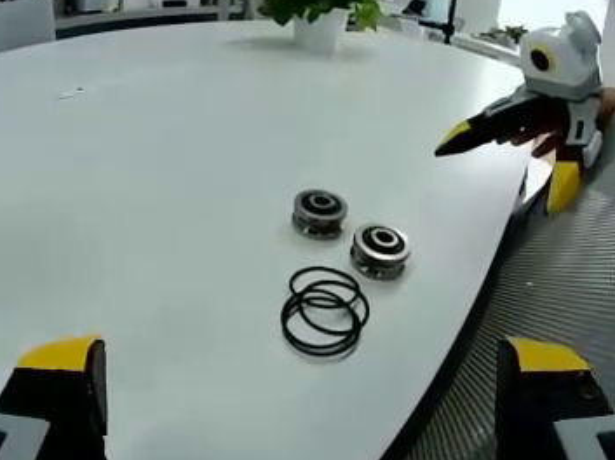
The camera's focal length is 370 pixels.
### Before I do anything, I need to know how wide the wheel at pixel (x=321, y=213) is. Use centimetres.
Around 3.9 centimetres across.

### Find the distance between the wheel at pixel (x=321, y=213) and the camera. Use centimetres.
Depth: 27.3 centimetres.

